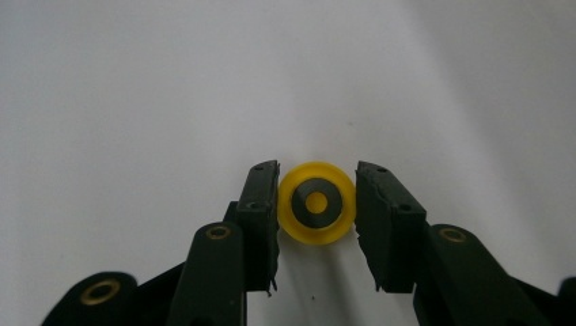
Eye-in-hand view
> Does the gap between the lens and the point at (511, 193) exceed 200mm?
no
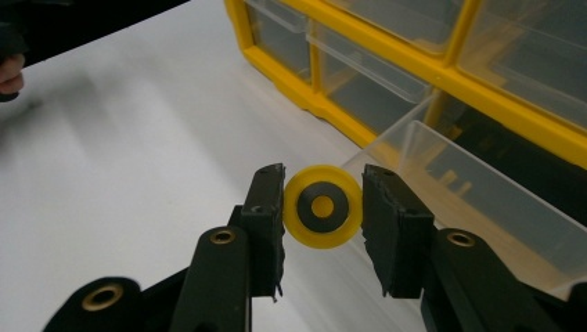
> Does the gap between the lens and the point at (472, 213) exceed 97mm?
yes
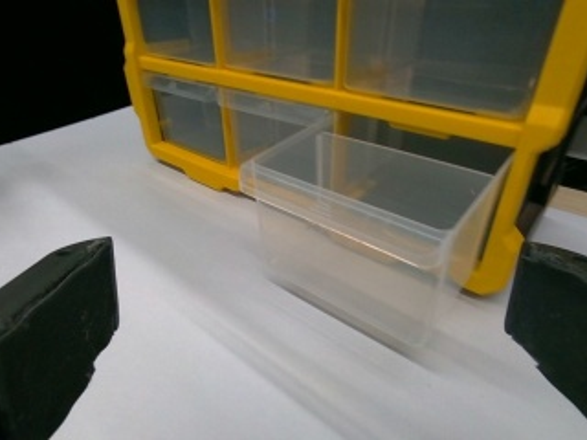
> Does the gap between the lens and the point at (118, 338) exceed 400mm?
no
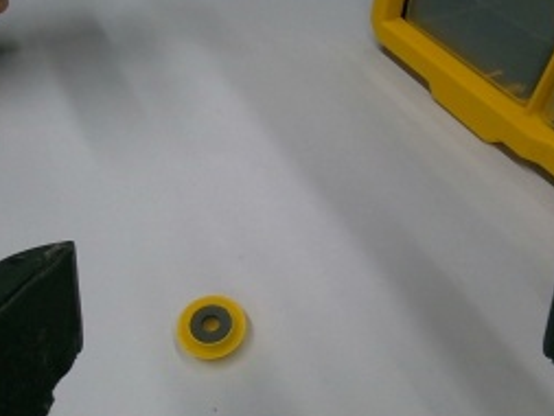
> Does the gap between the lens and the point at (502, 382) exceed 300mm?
no
